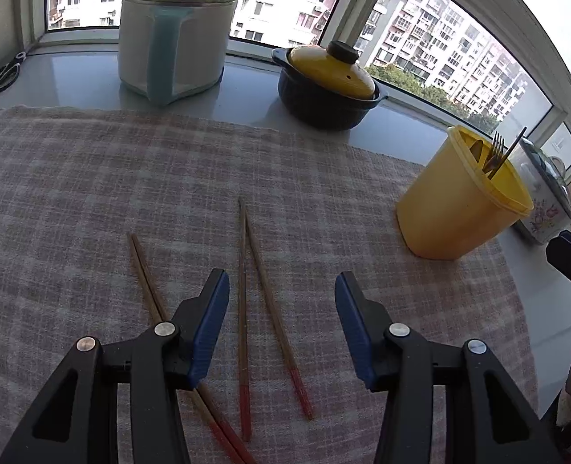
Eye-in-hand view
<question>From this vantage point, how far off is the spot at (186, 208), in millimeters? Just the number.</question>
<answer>253</answer>
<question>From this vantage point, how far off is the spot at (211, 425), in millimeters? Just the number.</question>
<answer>161</answer>
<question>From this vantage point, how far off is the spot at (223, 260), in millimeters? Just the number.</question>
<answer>240</answer>
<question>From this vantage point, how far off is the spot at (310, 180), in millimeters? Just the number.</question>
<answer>327</answer>
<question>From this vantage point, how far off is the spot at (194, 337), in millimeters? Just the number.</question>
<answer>78</answer>
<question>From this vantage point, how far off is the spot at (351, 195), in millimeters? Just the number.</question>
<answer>338</answer>
